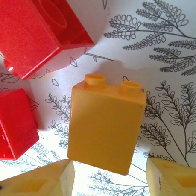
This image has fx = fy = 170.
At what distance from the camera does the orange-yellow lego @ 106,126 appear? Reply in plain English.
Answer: The distance between the camera and the orange-yellow lego @ 106,126 comes out to 70 mm.
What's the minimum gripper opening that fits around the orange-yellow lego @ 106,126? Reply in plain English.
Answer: The estimated width of the orange-yellow lego @ 106,126 is 30 mm.
